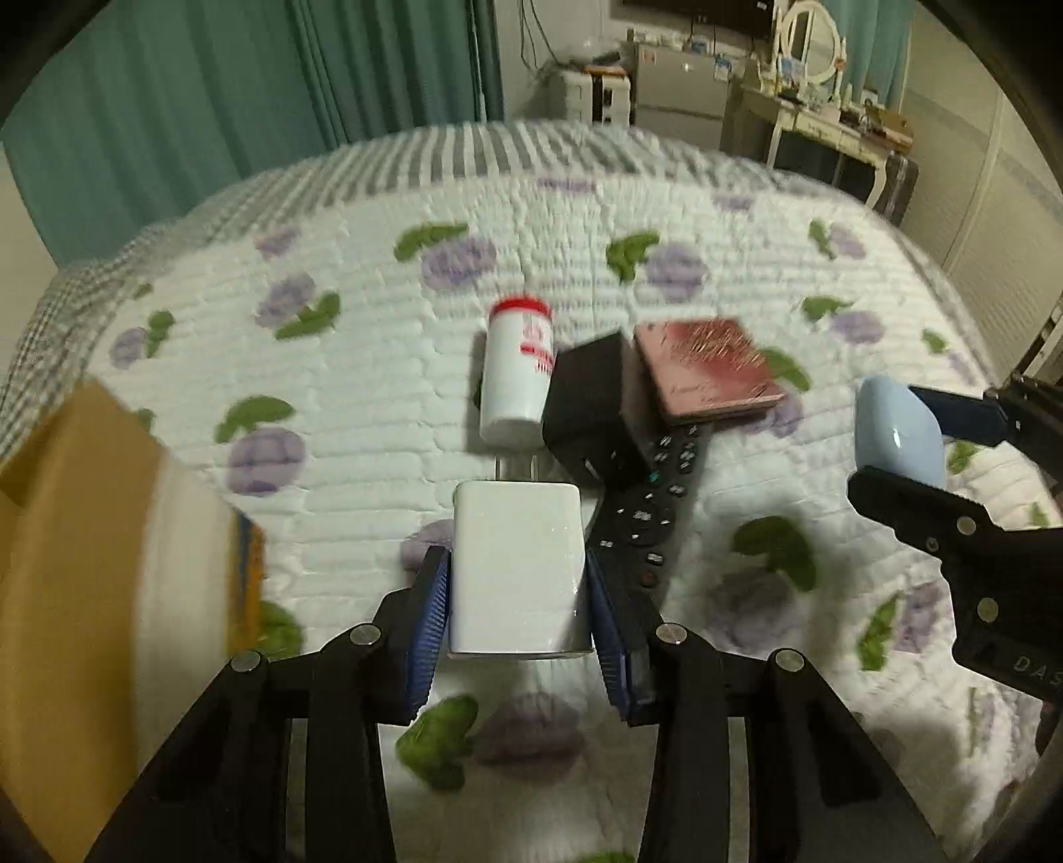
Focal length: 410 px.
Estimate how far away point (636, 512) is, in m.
0.169
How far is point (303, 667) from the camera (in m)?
0.067
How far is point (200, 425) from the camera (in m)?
0.190
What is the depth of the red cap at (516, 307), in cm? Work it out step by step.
Actual span ≈ 3.0 cm
Edges: (492, 307), (549, 307)
Apparent span = 549 - 492 = 57 px
Distance = focal length · actual span / apparent span = 410 · 3.0 / 57 = 21.6 cm
